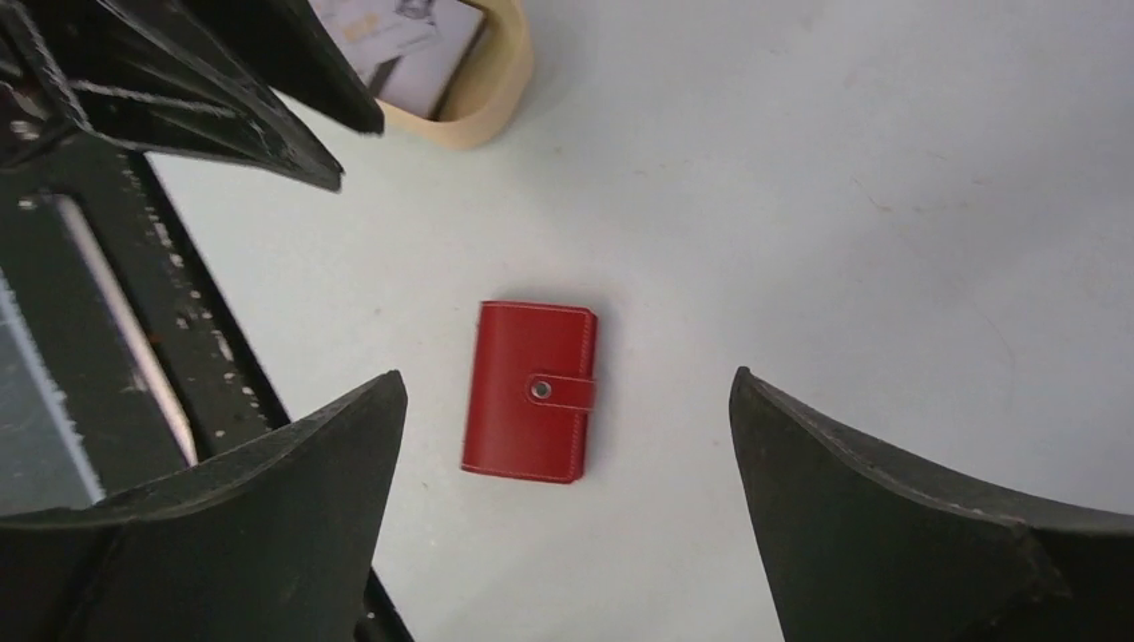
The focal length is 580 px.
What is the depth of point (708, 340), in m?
0.358
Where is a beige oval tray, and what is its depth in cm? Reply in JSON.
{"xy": [494, 74], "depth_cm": 38.8}
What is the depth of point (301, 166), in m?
0.201
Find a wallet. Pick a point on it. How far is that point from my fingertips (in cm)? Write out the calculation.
Where the fingertips would meet: pixel (565, 386), depth ≈ 14.9 cm
Wallet: pixel (532, 361), depth ≈ 34.1 cm
Forward = object depth − fingertip depth = 34.1 − 14.9 = 19.2 cm
Right of the fingertips ≈ -2.1 cm
Down from the fingertips ≈ 0.7 cm
Straight-line distance = √(forward² + right² + down²) = √(19.2² + (-2.1)² + 0.7²) = 19.3 cm
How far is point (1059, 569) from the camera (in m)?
0.049
